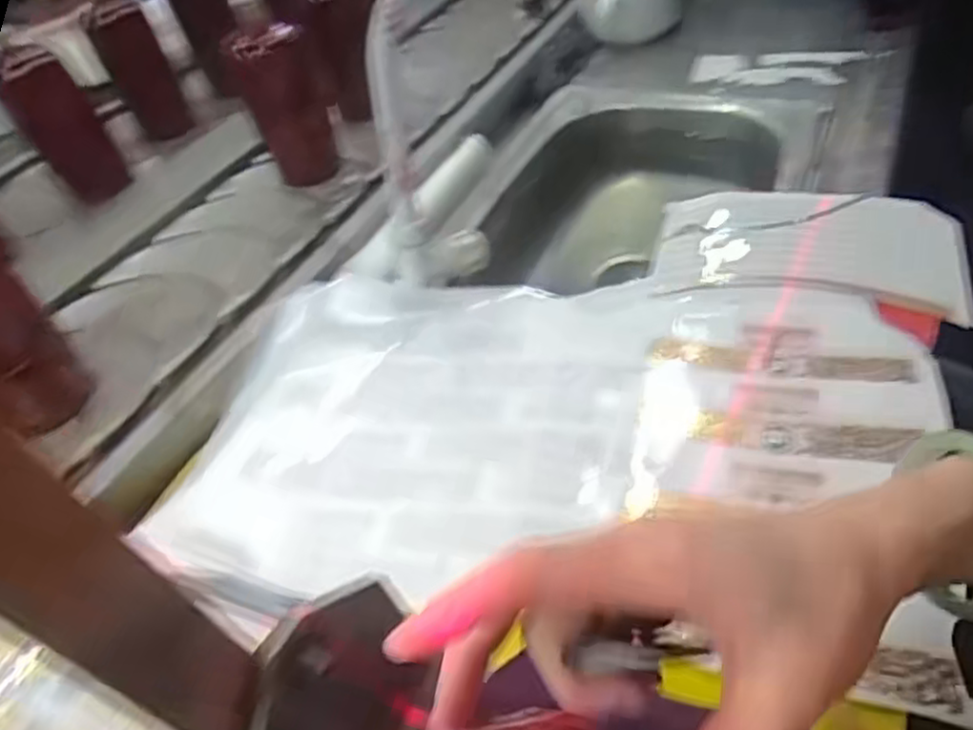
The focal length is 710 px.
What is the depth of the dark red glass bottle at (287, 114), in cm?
75.7
